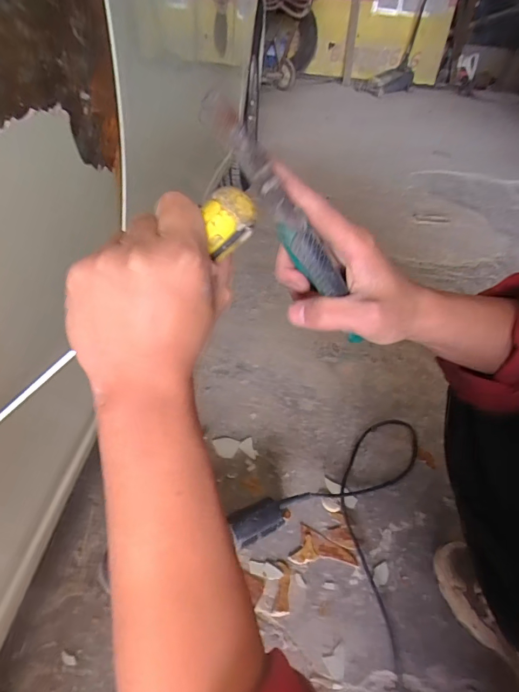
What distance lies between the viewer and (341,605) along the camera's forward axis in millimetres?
635

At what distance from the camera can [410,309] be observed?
0.303 metres

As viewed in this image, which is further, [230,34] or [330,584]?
[230,34]

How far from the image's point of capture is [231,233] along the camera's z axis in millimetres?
245

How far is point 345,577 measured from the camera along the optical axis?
26.22 inches

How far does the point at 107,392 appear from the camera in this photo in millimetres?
230

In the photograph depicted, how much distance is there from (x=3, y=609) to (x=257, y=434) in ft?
1.627

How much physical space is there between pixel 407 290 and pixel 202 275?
0.161 metres

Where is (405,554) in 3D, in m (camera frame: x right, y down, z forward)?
(0.246, 0.351, 0.700)

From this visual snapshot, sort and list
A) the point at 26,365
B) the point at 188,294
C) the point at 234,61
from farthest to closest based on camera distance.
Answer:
1. the point at 234,61
2. the point at 26,365
3. the point at 188,294

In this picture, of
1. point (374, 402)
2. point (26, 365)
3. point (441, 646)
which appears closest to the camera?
point (26, 365)

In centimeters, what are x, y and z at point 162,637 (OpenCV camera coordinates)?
(-4.4, 13.2, 18.8)

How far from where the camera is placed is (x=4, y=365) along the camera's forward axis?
0.498 m

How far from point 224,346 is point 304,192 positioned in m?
0.800

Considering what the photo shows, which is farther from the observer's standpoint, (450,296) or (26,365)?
(26,365)

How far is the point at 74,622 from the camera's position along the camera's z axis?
59.8 centimetres

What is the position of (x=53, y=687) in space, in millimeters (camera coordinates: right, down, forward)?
(-269, 446, 542)

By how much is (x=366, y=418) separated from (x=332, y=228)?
70.9 cm

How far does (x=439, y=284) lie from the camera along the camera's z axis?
1.396m

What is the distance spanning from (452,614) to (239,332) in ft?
2.415

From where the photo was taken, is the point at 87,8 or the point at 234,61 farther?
the point at 234,61

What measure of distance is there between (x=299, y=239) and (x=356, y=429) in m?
0.702

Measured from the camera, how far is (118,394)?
0.742 feet
